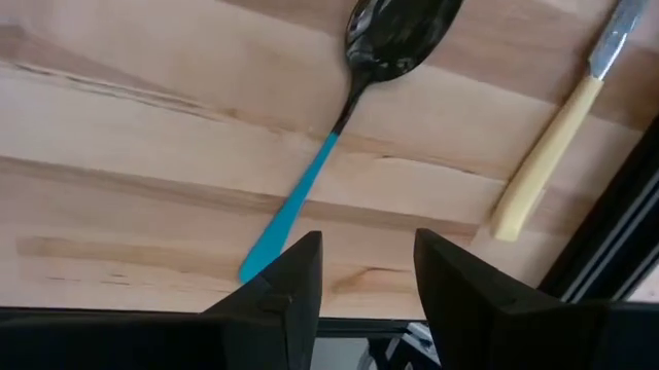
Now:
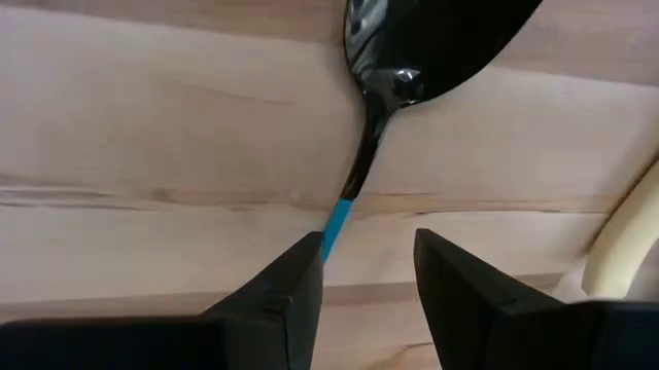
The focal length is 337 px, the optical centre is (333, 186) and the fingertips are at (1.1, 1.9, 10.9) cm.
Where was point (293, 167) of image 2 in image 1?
[306, 108]
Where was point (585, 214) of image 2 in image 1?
[491, 179]
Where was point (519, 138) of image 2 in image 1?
[447, 115]
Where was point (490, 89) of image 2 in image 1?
[429, 82]
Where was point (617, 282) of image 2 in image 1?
[511, 227]
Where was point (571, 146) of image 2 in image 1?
[481, 127]
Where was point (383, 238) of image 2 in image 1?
[359, 170]
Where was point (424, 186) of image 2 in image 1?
[386, 136]
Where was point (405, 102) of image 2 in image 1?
[374, 79]
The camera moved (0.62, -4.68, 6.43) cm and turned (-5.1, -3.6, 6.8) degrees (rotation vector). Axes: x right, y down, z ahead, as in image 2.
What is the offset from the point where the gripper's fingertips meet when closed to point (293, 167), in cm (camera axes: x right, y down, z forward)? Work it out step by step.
Same point in image 1: (306, 108)
Lens distortion: small
Corrected for the turn = (306, 108) rotated by (5.1, 3.6, -6.8) degrees = (316, 79)
Disparity in y = 79 - 167 = -88 px
Pixels from centre = 79 - 186 = -107 px
Depth = (focal length * move down - pixels from centre * move ahead) / disparity = (337 * (-4.68) - (-107) * 6.43) / (-88) = (-1577.16 - (-688.01)) / (-88) = -889.15 / (-88) = 10.1 cm
Right of the camera = (x - centre x) * depth / focal length = (293 - 333) * 10.1 / 337 = -1.2 cm
Down from the camera = (y - centre y) * depth / focal length = (167 - 186) * 10.1 / 337 = -0.6 cm
Offset = (right, down, depth) - fingertips = (-1.2, -0.6, 10.1) - (1.1, 1.9, 10.9) = (-2.3, -2.5, -0.8) cm
Between the fingers? no
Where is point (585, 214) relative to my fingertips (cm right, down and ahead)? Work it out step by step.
Same point in image 1: (491, 179)
Lens distortion: small
Corrected for the turn = (491, 179) rotated by (5.1, 3.6, -6.8) degrees = (515, 127)
Disparity in y = 127 - 214 = -87 px
Pixels from centre = 127 - 186 = -59 px
Depth = (focal length * move down - pixels from centre * move ahead) / disparity = (337 * (-4.68) - (-59) * 6.43) / (-87) = (-1577.16 - (-379.37)) / (-87) = -1197.79 / (-87) = 13.8 cm
Right of the camera = (x - centre x) * depth / focal length = (585 - 333) * 13.8 / 337 = 10.3 cm
Down from the camera = (y - centre y) * depth / focal length = (214 - 186) * 13.8 / 337 = 1.1 cm
Offset = (right, down, depth) - fingertips = (10.3, 1.1, 13.8) - (1.1, 1.9, 10.9) = (9.2, -0.8, 2.9) cm
Between the fingers? no
